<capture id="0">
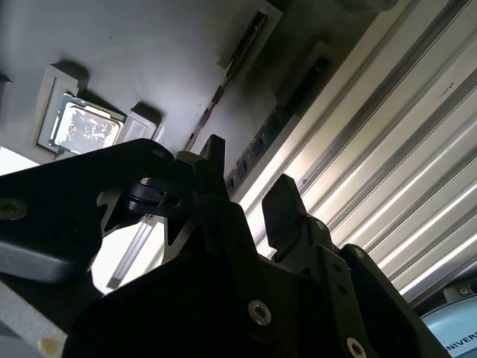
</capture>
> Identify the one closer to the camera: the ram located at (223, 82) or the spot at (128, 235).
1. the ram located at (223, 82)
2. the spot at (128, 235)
1
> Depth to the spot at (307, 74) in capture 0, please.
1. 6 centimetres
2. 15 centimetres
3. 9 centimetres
2
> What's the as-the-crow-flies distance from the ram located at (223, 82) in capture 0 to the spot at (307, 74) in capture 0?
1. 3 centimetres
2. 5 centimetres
2
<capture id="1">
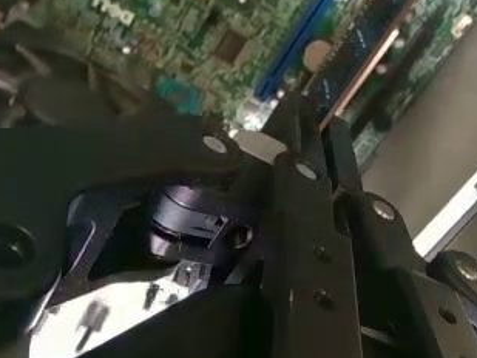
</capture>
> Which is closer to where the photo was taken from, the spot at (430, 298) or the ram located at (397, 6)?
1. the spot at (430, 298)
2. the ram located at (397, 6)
1
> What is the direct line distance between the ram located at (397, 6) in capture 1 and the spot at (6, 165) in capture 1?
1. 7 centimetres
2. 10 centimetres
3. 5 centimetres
2
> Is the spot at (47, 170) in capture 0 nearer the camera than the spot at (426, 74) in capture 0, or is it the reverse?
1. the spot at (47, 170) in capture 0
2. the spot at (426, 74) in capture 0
1
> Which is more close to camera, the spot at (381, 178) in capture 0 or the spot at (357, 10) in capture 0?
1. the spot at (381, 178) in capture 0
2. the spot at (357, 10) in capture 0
2
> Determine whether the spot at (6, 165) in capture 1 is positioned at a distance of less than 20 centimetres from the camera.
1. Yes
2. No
1
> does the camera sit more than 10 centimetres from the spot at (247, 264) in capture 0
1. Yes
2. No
2
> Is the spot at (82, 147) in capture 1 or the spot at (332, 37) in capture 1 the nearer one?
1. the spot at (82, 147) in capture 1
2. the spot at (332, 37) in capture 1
1
